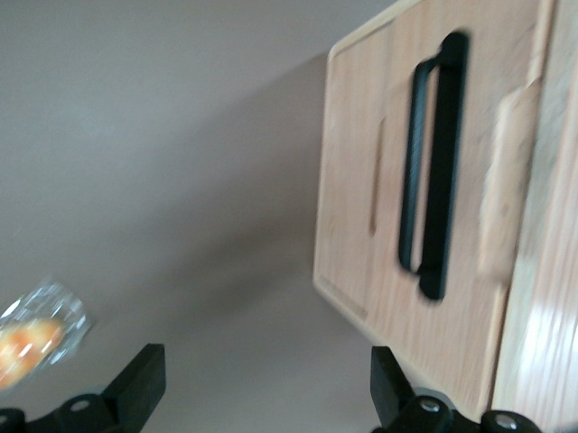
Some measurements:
Estimate depth: point (56,200).
A. 22.1 inches
B. 15.8 inches
B
Which is at a greater distance from the camera, the wrapped pastry located at (32,337) or the closed top drawer located at (388,180)?
A. the closed top drawer
B. the wrapped pastry
B
Is point (275,164) nearer than 8 inches to the camera or not?
A. Yes
B. No
B
From the camera, how far is point (450,347)?
A. 25.3 inches
B. 10.6 inches
C. 16.4 inches
B
